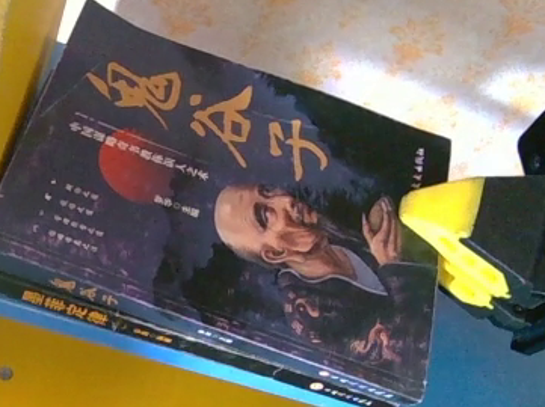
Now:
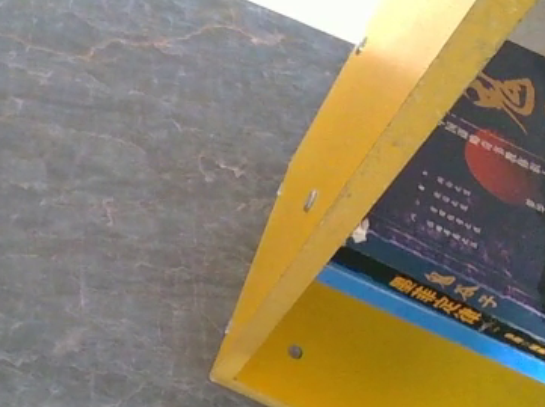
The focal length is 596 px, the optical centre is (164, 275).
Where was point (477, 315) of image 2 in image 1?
[104, 317]
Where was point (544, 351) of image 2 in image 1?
[169, 340]
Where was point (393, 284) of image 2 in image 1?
[25, 297]
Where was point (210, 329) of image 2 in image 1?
out of view
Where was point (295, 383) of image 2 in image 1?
[5, 404]
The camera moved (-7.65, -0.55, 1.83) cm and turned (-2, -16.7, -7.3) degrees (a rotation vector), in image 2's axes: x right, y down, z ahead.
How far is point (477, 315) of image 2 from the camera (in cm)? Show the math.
Match in image 1: (104, 317)
Lens distortion: small
Corrected for the turn = (104, 317) rotated by (2, 16.7, 7.3) degrees = (275, 300)
Shift in x = 275 - 477 = -202 px
Pixels from centre = 275 - 164 = 111 px
Depth = (focal length * move right - pixels from centre * move ahead) / shift = (596 * (-7.65) - 111 * 1.83) / (-202) = (-4559.4 - 203.13) / (-202) = -4762.53 / (-202) = 23.6 cm
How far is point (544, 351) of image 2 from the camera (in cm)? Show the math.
Match in image 1: (169, 340)
Lens distortion: small
Corrected for the turn = (169, 340) rotated by (2, 16.7, 7.3) degrees = (340, 333)
Shift in x = 340 - 544 = -204 px
Pixels from centre = 340 - 164 = 176 px
Depth = (focal length * move right - pixels from centre * move ahead) / shift = (596 * (-7.65) - 176 * 1.83) / (-204) = (-4559.4 - 322.08) / (-204) = -4881.48 / (-204) = 23.9 cm
